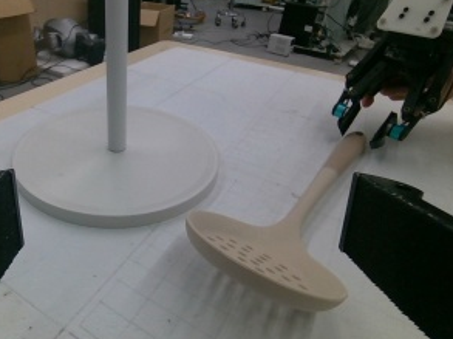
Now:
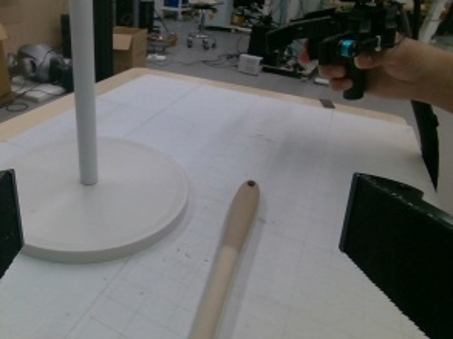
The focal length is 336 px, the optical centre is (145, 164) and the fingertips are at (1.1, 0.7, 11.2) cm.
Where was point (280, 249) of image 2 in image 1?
[315, 226]
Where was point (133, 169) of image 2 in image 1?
[162, 138]
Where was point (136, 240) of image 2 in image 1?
[164, 208]
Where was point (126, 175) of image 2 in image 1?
[154, 144]
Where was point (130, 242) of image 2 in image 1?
[158, 209]
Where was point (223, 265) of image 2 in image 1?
[253, 239]
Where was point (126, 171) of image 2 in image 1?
[154, 140]
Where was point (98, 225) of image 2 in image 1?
[125, 191]
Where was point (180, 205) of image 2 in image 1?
[209, 176]
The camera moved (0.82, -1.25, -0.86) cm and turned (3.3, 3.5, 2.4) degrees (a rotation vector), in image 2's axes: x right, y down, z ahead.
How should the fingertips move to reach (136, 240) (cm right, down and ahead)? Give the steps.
In image 1: (164, 208)
Lens distortion: small
Without the rotation = (164, 208) rotated by (-3.3, -3.5, -2.4) degrees = (146, 227)
Parallax in y = 227 - 240 = -13 px
Pixels from centre = 227 - 164 = 63 px
Depth = (focal length * move down - pixels from centre * move ahead) / parallax = (336 * (-1.25) - 63 * (-0.86)) / (-13) = (-420 - (-54.18)) / (-13) = -365.82 / (-13) = 28.1 cm
Right of the camera = (x - centre x) * depth / focal length = (136 - 145) * 28.1 / 336 = -0.8 cm
Down from the camera = (y - centre y) * depth / focal length = (240 - 164) * 28.1 / 336 = 6.4 cm
From the fingertips = (right, down, depth) - fingertips = (-0.8, 6.4, 28.1) - (1.1, 0.7, 11.2) = (-1.9, 5.7, 16.9) cm
Between the fingers? no
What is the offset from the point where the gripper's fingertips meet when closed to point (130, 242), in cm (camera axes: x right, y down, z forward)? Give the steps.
In image 1: (158, 209)
Lens distortion: small
Without the rotation = (158, 209) rotated by (-3.3, -3.5, -2.4) degrees = (140, 229)
Parallax in y = 229 - 242 = -13 px
Pixels from centre = 229 - 164 = 65 px
Depth = (focal length * move down - pixels from centre * move ahead) / parallax = (336 * (-1.25) - 65 * (-0.86)) / (-13) = (-420 - (-55.9)) / (-13) = -364.1 / (-13) = 28.0 cm
Right of the camera = (x - centre x) * depth / focal length = (130 - 145) * 28.0 / 336 = -1.2 cm
Down from the camera = (y - centre y) * depth / focal length = (242 - 164) * 28.0 / 336 = 6.5 cm
From the fingertips = (right, down, depth) - fingertips = (-1.2, 6.5, 28.0) - (1.1, 0.7, 11.2) = (-2.3, 5.8, 16.8) cm
Between the fingers? no
